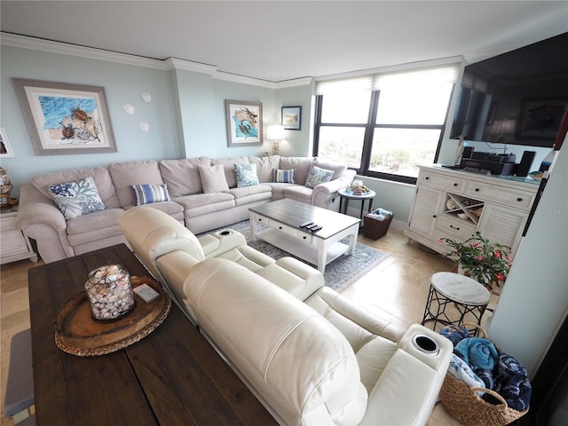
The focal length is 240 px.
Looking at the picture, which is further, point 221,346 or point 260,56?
point 260,56

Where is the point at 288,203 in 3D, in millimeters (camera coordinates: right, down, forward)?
(65, -123, 3150)

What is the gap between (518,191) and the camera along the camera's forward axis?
6.59 ft

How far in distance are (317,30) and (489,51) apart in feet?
6.26

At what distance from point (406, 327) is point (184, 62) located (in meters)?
4.10

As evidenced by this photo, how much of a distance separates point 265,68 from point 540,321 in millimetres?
4041

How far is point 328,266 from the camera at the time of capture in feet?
8.48

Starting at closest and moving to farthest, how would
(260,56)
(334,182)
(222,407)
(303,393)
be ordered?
(303,393)
(222,407)
(260,56)
(334,182)

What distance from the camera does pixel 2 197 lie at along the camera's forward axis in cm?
242

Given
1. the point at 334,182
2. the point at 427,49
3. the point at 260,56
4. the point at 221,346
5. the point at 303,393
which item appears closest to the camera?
the point at 303,393

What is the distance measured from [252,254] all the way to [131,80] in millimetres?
3088

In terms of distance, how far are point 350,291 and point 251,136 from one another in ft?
11.8

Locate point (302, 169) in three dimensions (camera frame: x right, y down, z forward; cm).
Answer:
(33, -79, 430)

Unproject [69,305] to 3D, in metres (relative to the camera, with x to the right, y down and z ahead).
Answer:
(-0.80, 0.34, 0.88)

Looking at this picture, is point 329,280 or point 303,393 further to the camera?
point 329,280

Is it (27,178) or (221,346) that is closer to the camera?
(221,346)

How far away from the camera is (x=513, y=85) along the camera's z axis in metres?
2.02

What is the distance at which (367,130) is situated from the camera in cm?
390

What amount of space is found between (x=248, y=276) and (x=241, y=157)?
12.3 feet

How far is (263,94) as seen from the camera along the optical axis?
4.72 meters

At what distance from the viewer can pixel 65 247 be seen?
2367 mm

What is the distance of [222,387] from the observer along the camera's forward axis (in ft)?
2.12

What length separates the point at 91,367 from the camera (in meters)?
0.69
